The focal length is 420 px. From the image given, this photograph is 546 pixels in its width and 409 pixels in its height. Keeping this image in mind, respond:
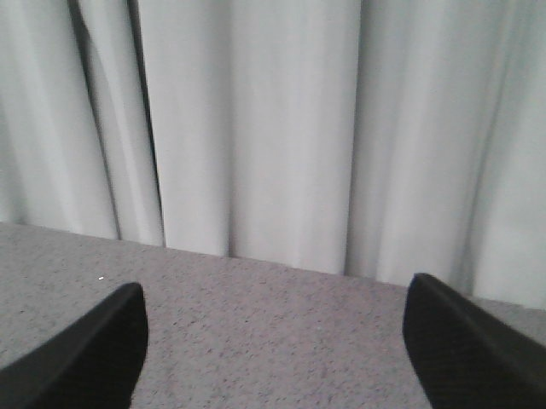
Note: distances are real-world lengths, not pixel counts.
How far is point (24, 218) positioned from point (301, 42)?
523 millimetres

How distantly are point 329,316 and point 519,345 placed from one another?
0.44 m

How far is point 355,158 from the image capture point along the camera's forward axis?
51.8cm

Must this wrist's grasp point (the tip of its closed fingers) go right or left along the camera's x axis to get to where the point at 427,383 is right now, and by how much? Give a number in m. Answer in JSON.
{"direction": "right", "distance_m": 0.037}

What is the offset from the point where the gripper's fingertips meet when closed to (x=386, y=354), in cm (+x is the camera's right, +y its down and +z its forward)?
(11.8, 14.0, 33.7)

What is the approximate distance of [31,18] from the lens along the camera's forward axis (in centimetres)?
50.4

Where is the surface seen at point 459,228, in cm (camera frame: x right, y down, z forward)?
(22.9, 4.2, 52.6)

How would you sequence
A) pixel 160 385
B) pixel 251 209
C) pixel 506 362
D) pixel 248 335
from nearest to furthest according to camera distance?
1. pixel 506 362
2. pixel 160 385
3. pixel 248 335
4. pixel 251 209

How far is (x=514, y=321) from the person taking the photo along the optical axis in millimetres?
505

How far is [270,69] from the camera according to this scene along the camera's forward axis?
1.627ft

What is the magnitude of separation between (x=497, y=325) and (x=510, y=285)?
51.6 cm

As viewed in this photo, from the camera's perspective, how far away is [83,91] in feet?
1.79

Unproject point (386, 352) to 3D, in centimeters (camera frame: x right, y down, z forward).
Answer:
(12.0, 17.1, 45.7)

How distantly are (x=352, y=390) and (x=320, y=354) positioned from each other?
5.1 centimetres

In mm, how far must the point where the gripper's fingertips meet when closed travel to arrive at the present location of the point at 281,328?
387

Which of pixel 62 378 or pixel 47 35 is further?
pixel 47 35

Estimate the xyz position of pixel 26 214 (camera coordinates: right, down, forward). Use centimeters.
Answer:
(-39.8, 3.0, 67.3)

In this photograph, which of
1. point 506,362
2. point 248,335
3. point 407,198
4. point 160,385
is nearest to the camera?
point 506,362

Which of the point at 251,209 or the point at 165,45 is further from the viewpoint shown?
the point at 251,209

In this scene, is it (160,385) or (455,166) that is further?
(455,166)

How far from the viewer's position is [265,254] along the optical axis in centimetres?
60.6

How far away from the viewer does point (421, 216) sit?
1.692 feet

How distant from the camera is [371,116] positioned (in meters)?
0.49

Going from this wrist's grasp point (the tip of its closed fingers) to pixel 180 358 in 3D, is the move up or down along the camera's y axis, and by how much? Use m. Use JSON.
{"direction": "down", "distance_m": 0.140}

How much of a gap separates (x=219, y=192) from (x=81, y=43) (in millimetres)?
257

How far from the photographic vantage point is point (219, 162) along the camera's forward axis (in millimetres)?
550

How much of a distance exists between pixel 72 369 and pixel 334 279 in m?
0.51
